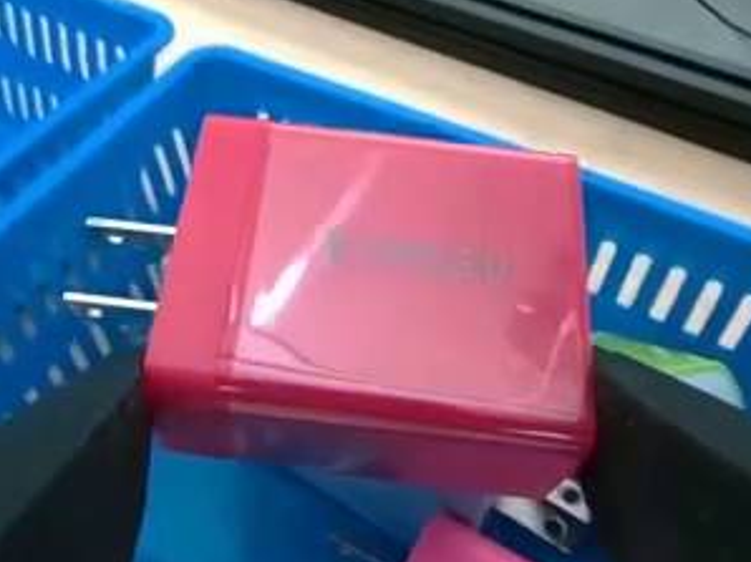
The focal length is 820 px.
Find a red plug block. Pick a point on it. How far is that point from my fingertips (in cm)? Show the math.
Where the fingertips would meet: at (357, 378), depth ≈ 10.9 cm
Red plug block: at (366, 351), depth ≈ 9.5 cm
Ahead = object depth − fingertip depth = 9.5 − 10.9 = -1.4 cm
Right of the fingertips ≈ 0.0 cm
Down from the fingertips ≈ -0.5 cm
Distance = √(ahead² + right² + down²) = √((-1.4)² + 0.0² + (-0.5)²) = 1.5 cm
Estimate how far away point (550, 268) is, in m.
0.10
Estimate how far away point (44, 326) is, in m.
0.17
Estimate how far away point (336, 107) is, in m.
0.18
